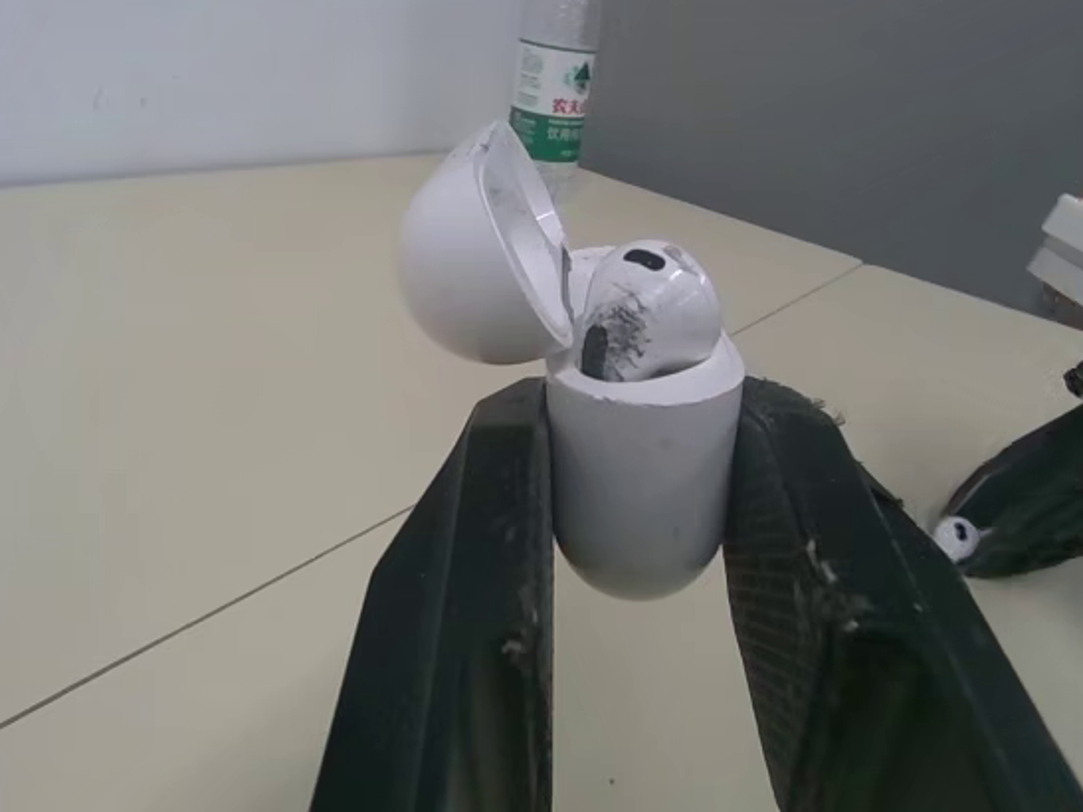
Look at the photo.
Operator: What's the as-the-crow-flies distance from the earbud at pixel 650,321 to the lid at pixel 482,258?
Robot: about 1.7 cm
Operator: need width of the lid at pixel 482,258
Robot: about 1.8 cm
Operator: Would you mind estimating how wide the earbud at pixel 650,321 is?
Robot: about 1.4 cm
